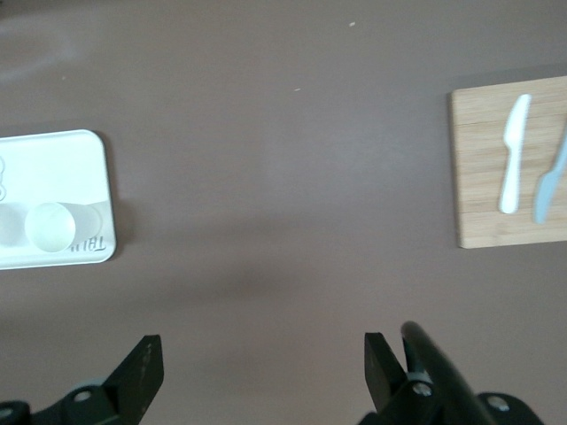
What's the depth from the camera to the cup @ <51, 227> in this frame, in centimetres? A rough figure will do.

approx. 53 cm

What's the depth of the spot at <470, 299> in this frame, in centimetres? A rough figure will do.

approx. 54 cm

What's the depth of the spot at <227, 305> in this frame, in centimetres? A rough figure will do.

approx. 57 cm

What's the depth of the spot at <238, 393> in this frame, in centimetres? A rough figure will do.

approx. 58 cm

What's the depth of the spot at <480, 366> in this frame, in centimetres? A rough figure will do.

approx. 54 cm

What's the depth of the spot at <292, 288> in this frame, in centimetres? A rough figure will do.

approx. 56 cm

